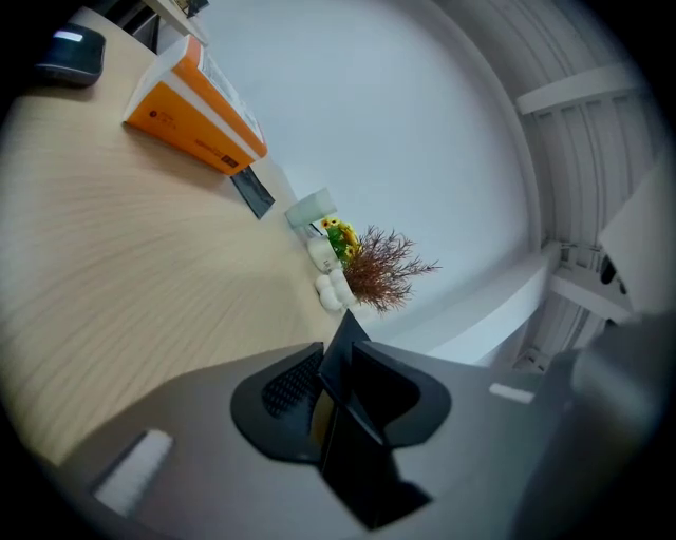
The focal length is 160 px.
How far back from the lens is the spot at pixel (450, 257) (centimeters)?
97.5 centimeters, roughly.
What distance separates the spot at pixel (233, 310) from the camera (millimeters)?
About 128 millimeters.
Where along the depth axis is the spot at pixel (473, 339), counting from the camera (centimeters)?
Looks like 84.1 centimeters.
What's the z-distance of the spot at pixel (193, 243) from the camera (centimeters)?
Estimated at 10.9 centimeters.
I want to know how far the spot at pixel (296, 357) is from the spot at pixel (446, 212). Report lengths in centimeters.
Estimated: 114.8 centimeters.
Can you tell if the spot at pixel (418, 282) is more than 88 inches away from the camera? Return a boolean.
False
